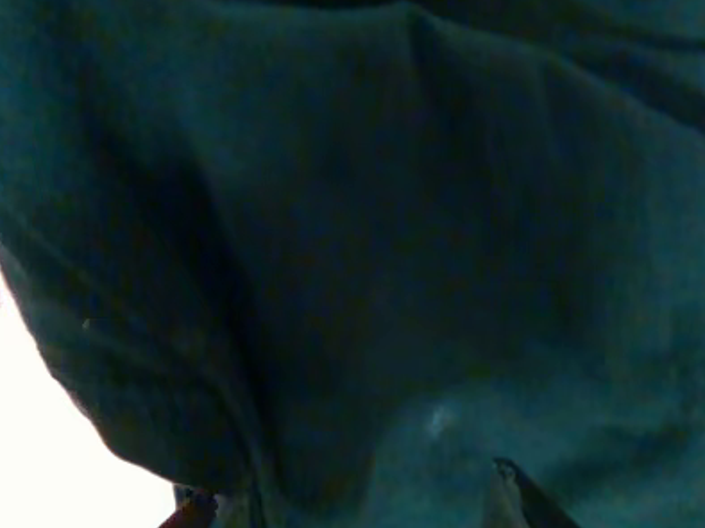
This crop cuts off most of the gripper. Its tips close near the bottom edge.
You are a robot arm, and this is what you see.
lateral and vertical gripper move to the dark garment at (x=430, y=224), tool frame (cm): right: 1.3, up: 3.1
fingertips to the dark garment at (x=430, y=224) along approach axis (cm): 5.2
